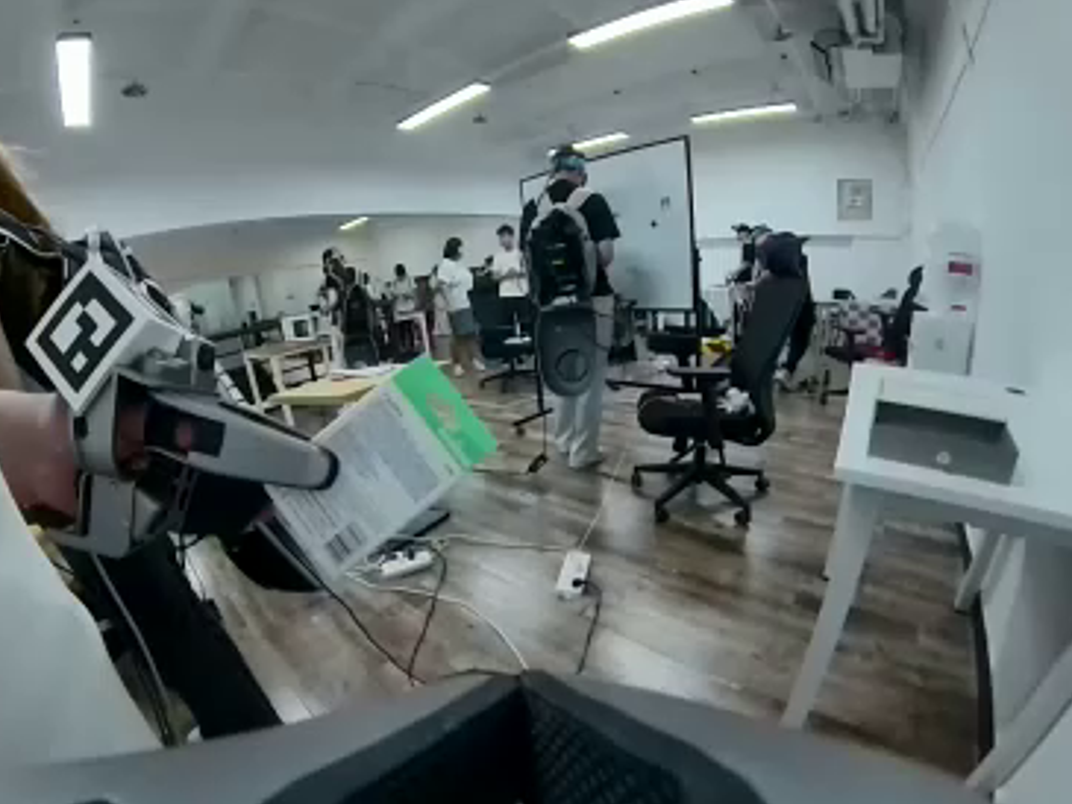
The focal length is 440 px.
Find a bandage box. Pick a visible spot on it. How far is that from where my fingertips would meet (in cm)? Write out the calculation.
Where the fingertips would meet: at (497, 668), depth ≈ 10.7 cm
Bandage box: at (412, 435), depth ≈ 24.2 cm
Forward = object depth − fingertip depth = 24.2 − 10.7 = 13.5 cm
Right of the fingertips ≈ -5.5 cm
Down from the fingertips ≈ -6.7 cm
Total distance = √(forward² + right² + down²) = √(13.5² + (-5.5)² + (-6.7)²) = 16.0 cm
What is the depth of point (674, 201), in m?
2.009
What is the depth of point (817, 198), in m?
4.505
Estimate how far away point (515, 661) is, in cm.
126.6
